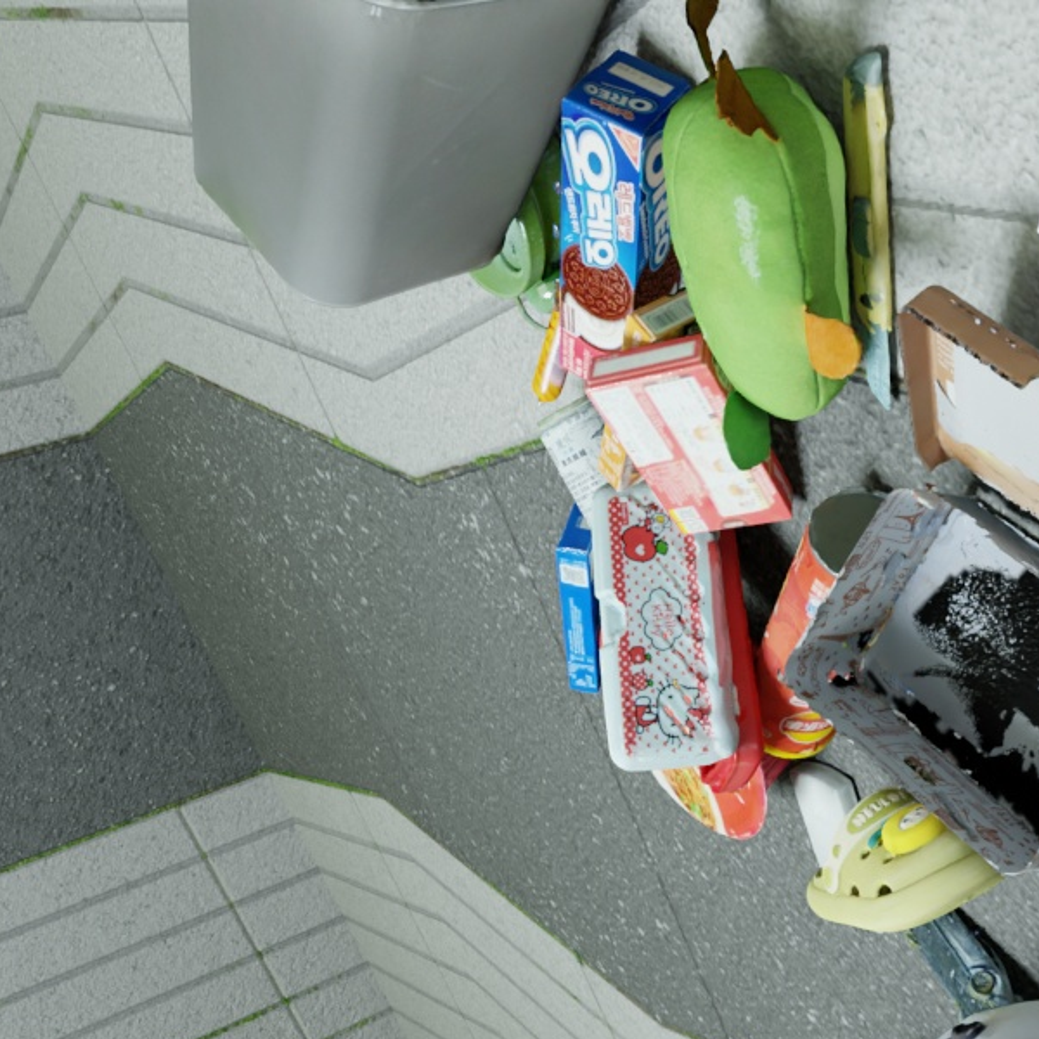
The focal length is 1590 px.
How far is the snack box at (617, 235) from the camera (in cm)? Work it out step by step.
Opposite edges: (602, 62), (585, 380)
Physical size across the view ≈ 18.9 cm
Apparent size = √((602 - 585)² + (380 - 62)²) = 318 px
Depth = focal length · physical size / apparent size = 1590 · 18.9 / 318 = 94.5 cm
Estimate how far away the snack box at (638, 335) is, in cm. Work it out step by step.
Opposite edges: (681, 289), (608, 483)
Physical size across the view ≈ 12.7 cm
Apparent size = √((681 - 608)² + (483 - 289)²) = 207 px
Depth = focal length · physical size / apparent size = 1590 · 12.7 / 207 = 97.6 cm
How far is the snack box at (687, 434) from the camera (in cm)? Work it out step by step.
Opposite edges: (632, 349), (745, 526)
Physical size across the view ≈ 12.5 cm
Apparent size = √((745 - 632)² + (526 - 349)²) = 210 px
Depth = focal length · physical size / apparent size = 1590 · 12.5 / 210 = 94.6 cm
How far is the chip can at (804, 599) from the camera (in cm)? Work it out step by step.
Opposite edges: (837, 493), (782, 761)
Physical size across the view ≈ 16.9 cm
Apparent size = √((837 - 782)² + (761 - 493)²) = 274 px
Depth = focal length · physical size / apparent size = 1590 · 16.9 / 274 = 98.1 cm
